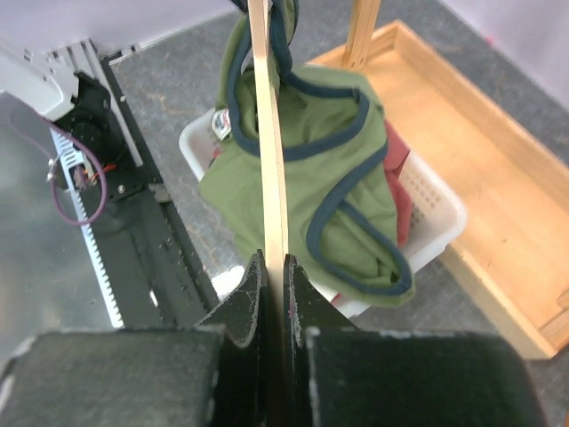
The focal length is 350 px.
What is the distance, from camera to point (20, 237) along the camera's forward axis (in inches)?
21.89

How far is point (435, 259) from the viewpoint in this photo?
0.524m

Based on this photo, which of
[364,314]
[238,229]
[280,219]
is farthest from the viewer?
[364,314]

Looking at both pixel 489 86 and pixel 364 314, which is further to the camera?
pixel 489 86

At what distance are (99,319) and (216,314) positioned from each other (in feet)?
1.643

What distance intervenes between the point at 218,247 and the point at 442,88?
497 mm

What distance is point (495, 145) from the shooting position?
59.5 cm

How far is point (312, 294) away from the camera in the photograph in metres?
0.098

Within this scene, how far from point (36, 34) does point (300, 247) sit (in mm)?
714

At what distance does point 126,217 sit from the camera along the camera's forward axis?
0.564 meters

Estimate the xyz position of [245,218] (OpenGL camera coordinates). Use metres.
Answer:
(-0.042, -0.005, -0.391)

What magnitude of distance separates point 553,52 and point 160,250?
0.771m

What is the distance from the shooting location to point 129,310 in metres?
0.503

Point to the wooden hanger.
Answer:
(270, 151)

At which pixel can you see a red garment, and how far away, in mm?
(396, 178), 476 mm

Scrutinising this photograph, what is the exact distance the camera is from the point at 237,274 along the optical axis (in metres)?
0.524

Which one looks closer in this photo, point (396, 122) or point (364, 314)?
point (364, 314)

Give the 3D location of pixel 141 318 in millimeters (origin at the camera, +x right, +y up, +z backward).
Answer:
(-203, -149, -498)

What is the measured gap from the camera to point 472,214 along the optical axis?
0.546 m
